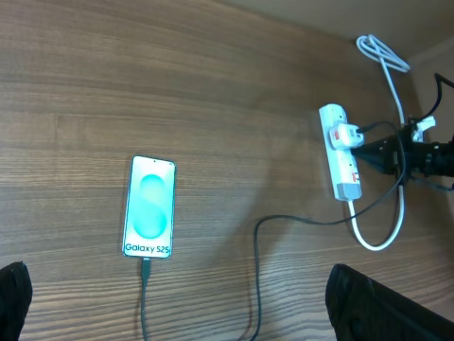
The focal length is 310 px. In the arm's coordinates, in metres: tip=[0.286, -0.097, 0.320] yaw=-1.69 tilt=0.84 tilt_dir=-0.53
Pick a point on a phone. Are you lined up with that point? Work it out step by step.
Phone: pixel (149, 206)
Where the gripper would land if it went straight down: (74, 267)
Gap right in the image ≈ 0.095 m
Gap up in the image ≈ 0.085 m
Image right, in the arm's axes = (cos(yaw), sin(yaw)) = (cos(-1.69), sin(-1.69)) = (-0.119, -0.993)
Image up, in the arm's axes = (-sin(yaw), cos(yaw)) = (0.993, -0.119)
Move = gap right * image right + gap up * image up = 0.095 * (-0.119, -0.993) + 0.085 * (0.993, -0.119) = (0.073, -0.104) m
New position = tip + move = (0.286, -0.097) + (0.073, -0.104) = (0.359, -0.201) m
Distance to move = sqrt(0.073^2 + (-0.104)^2) = 0.127 m
Lined up (within 0.02 m)? 0.127 >= 0.02, so no
